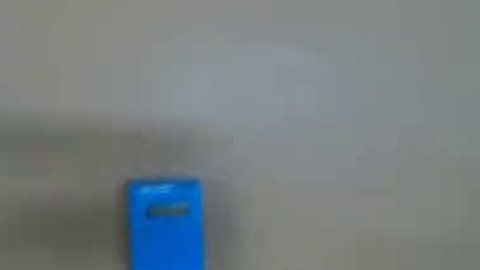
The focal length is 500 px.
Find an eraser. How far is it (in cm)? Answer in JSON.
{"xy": [169, 252], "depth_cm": 35.2}
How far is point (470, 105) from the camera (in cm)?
38.9
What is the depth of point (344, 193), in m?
0.39
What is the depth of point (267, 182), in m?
0.39
